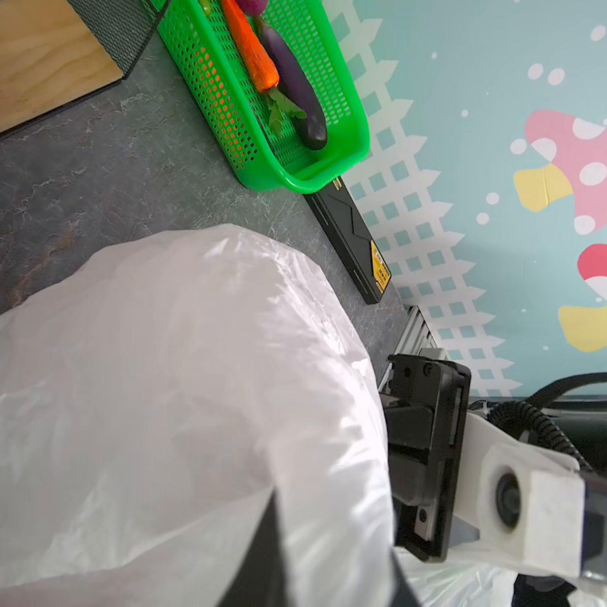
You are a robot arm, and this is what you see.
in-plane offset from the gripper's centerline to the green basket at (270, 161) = Left: 0.049 m; up: 0.041 m.
